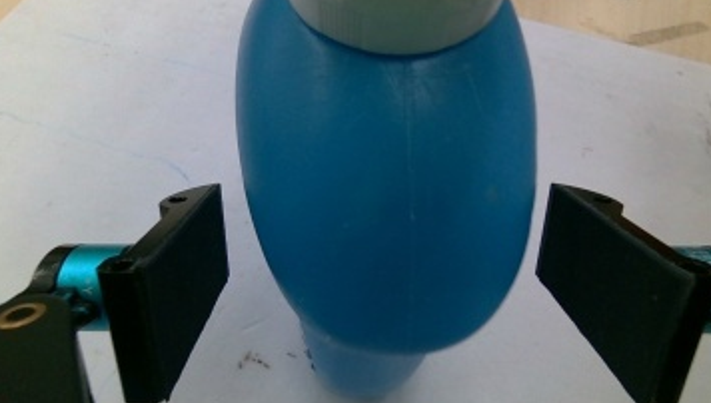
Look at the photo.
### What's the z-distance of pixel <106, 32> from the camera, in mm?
around 296 mm

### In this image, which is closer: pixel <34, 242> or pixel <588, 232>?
pixel <588, 232>

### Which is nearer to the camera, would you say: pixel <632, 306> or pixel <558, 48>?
pixel <632, 306>

